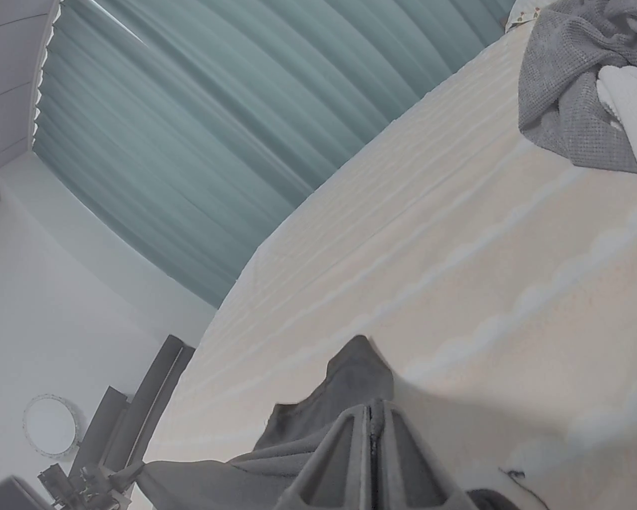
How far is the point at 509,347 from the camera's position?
0.111 metres

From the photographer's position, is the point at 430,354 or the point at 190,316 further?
the point at 190,316

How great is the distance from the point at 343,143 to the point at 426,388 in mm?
1404

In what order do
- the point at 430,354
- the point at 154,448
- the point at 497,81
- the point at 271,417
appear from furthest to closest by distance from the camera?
the point at 154,448
the point at 497,81
the point at 271,417
the point at 430,354

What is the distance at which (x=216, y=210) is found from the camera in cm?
182.6

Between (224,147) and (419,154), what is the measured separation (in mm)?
1413

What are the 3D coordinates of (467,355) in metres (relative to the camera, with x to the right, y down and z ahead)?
(0.087, 0.060, 0.131)

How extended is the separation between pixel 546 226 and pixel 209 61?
1.687m

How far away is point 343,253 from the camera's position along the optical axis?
15.41 inches

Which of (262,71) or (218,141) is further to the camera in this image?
(218,141)

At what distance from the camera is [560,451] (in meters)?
0.060

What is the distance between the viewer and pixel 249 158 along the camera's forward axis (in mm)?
1534

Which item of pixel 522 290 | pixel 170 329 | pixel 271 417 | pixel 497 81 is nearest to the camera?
pixel 522 290

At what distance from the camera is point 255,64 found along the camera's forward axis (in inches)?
47.21

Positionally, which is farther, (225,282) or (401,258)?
(225,282)

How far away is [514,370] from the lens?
0.101 metres

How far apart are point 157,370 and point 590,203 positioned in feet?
8.225

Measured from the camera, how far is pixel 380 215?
1.243 feet

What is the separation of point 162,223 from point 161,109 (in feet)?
2.909

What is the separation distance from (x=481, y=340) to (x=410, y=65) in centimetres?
137.7

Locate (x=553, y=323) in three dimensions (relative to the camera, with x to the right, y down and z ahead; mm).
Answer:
(120, 35, 98)

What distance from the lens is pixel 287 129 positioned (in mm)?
1383

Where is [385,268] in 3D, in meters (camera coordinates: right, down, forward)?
(0.071, 0.014, 0.271)
